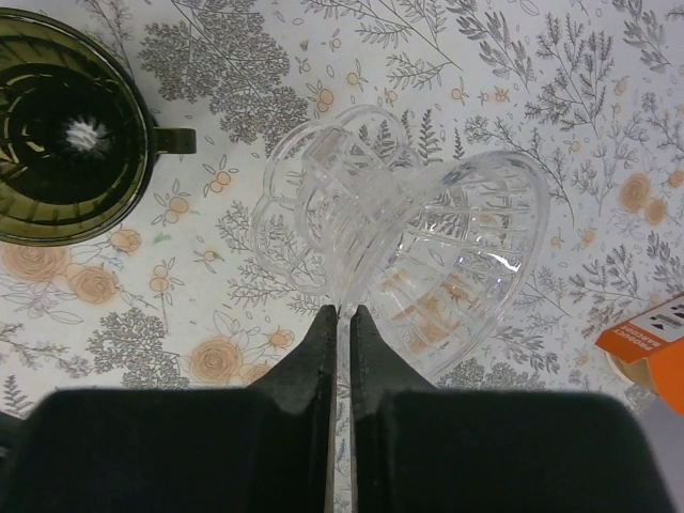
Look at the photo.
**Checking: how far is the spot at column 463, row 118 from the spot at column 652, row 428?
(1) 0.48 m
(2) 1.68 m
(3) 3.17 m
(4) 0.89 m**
(1) 0.48 m

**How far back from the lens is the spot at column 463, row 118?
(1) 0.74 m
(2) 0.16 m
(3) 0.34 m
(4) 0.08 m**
(3) 0.34 m

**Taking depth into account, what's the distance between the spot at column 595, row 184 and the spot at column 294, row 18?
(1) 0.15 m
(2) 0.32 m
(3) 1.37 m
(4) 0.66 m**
(2) 0.32 m

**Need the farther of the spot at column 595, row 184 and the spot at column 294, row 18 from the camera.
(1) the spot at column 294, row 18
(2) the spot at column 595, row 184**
(2) the spot at column 595, row 184

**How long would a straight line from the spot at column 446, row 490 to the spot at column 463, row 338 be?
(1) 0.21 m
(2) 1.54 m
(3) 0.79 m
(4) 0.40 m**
(1) 0.21 m

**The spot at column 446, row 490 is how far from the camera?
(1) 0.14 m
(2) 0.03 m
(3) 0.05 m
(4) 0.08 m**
(2) 0.03 m

